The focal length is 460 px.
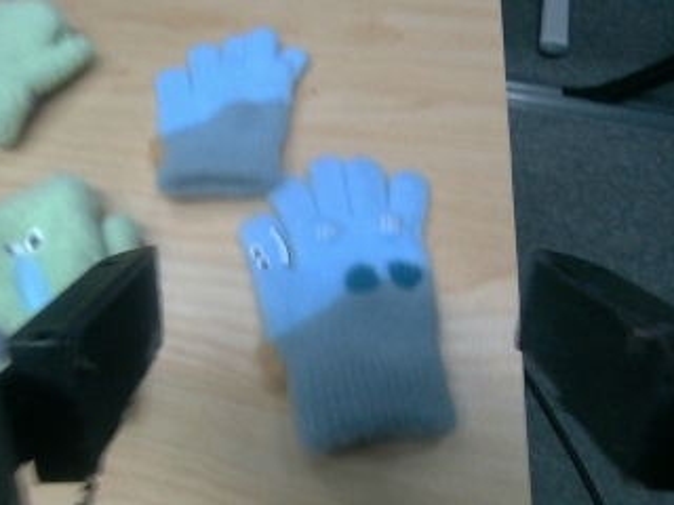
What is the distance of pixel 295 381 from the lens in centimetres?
16.1

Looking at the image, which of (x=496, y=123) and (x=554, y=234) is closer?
(x=496, y=123)

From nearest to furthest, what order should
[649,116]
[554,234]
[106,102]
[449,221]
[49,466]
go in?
[49,466] < [449,221] < [106,102] < [554,234] < [649,116]

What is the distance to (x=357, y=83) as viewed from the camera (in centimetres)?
26.9

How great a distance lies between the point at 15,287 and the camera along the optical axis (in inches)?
6.43

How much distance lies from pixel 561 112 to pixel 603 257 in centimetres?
40.8

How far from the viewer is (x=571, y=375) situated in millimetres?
80

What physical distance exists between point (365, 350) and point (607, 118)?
121.3 centimetres

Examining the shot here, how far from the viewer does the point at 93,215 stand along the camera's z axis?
18.5 centimetres

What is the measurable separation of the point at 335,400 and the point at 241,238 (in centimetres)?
8.4

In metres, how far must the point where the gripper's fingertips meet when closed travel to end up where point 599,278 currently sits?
0.056

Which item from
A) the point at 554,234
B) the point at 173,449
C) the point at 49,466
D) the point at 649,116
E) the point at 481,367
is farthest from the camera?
the point at 649,116

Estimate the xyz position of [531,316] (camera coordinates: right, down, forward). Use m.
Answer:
(0.037, 0.012, 0.091)

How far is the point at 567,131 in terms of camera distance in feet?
3.662

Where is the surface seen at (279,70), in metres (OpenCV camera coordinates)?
(-0.033, -0.103, 0.255)

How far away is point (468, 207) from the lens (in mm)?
223

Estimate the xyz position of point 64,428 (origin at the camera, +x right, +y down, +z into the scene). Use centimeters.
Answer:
(-3.8, 2.5, 6.1)

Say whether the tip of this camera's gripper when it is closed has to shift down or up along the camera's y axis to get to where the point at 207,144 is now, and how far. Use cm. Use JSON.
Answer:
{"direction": "up", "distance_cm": 5.9}

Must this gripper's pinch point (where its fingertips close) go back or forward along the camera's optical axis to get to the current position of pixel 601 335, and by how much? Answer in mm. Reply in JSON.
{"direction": "back", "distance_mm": 39}

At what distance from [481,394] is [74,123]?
9.71 inches

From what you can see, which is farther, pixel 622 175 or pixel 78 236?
pixel 622 175

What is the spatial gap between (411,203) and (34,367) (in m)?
0.177

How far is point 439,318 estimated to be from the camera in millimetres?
191

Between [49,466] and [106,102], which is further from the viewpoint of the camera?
[106,102]

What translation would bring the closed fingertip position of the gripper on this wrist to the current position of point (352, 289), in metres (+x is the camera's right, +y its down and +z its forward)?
(0.008, 0.008, 0.071)

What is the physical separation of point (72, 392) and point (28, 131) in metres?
0.242

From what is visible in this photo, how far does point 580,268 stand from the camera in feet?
0.279
